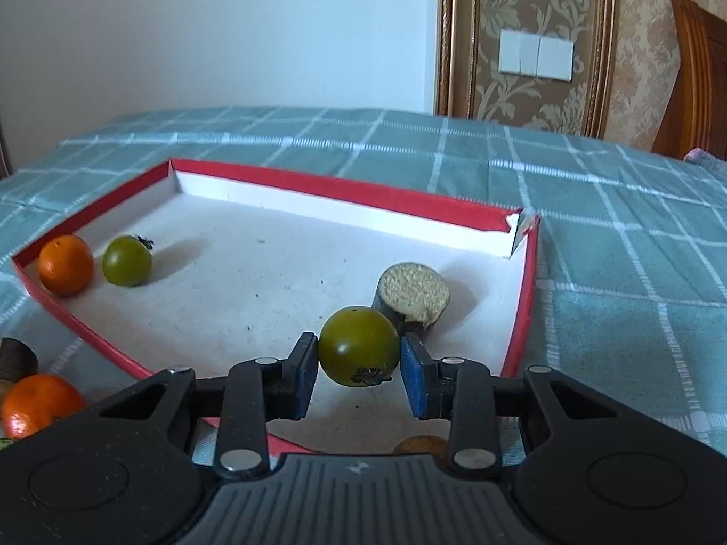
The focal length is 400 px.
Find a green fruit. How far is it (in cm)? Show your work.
Position in the image: (357, 343)
Edge pixels: (358, 306), (358, 386)
Size in pixels = 386 - 306 = 80 px
Actual size ~ 2.9 cm
Distance from the camera = focal length * actual size / size in pixels = 400 * 2.9 / 80 = 14.5 cm
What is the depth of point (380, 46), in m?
0.765
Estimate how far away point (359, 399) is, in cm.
17.1
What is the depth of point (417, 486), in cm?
5.0
